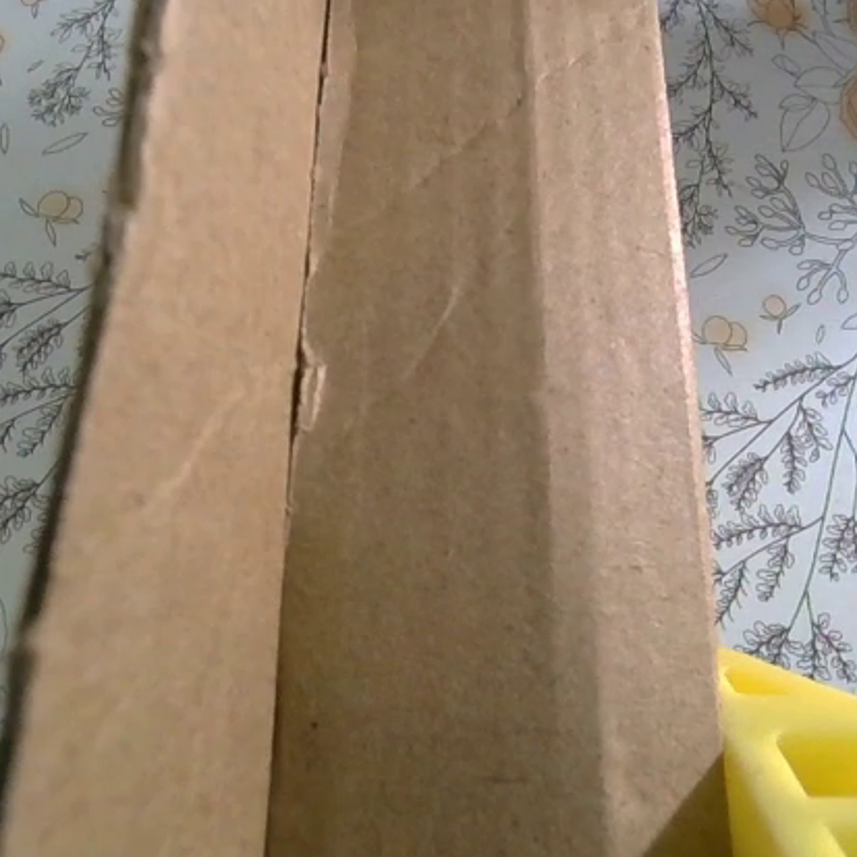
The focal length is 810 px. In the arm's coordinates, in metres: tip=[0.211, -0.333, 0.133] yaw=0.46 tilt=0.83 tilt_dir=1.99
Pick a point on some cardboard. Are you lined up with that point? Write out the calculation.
Cardboard: pixel (492, 642)
Going straight down, the gripper lands at: (504, 691)
Offset right in the picture ≈ -0.002 m
Offset up in the picture ≈ 0.003 m
Picture right, in the arm's axes = (cos(yaw), sin(yaw)) = (cos(0.46), sin(0.46)) = (0.896, 0.444)
Picture up, in the arm's axes = (-sin(yaw), cos(yaw)) = (-0.444, 0.896)
Move = offset right · picture right + offset up · picture up = -0.002 · (0.896, 0.444) + 0.003 · (-0.444, 0.896) = (-0.003, 0.002) m
New position = tip + move = (0.211, -0.333) + (-0.003, 0.002) = (0.208, -0.331) m
Distance to move = √((-0.003)² + 0.002²) = 0.004 m
Lined up (within 0.02 m)? 0.004 < 0.02, so yes
